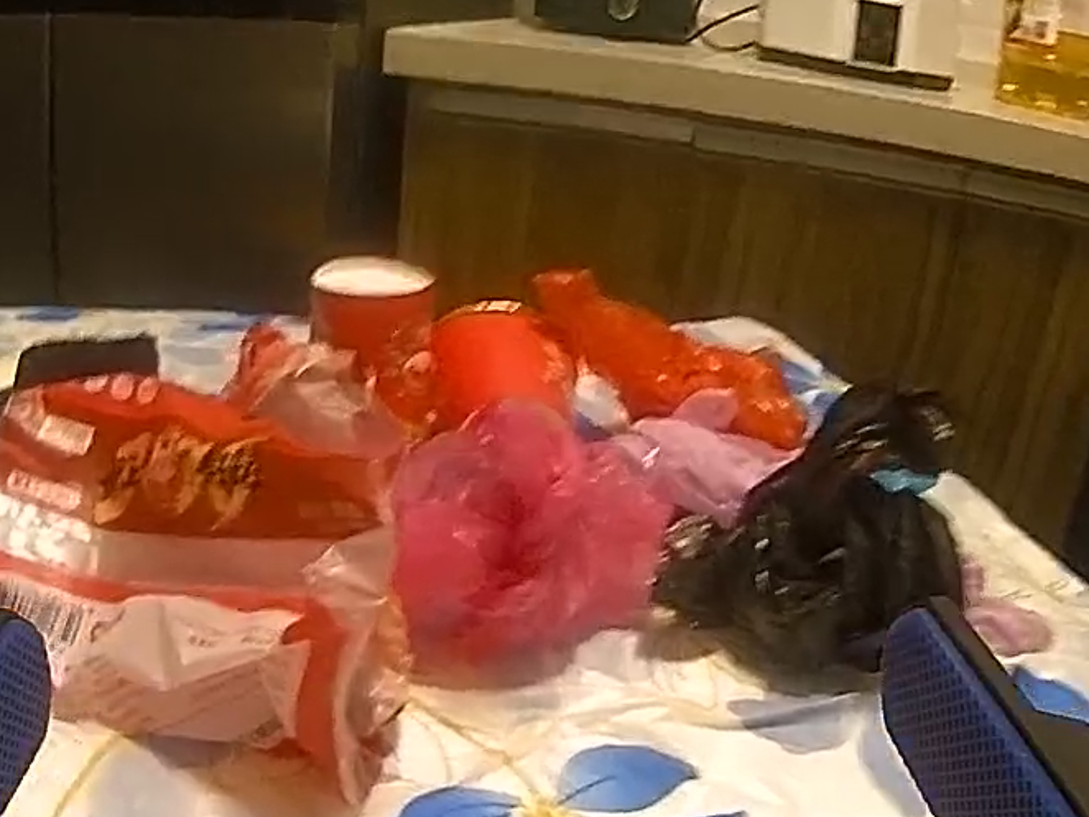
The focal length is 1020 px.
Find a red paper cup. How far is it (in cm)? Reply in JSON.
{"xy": [369, 306], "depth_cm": 41.7}
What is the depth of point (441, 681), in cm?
31.4
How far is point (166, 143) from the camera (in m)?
1.05
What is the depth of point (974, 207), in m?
0.95
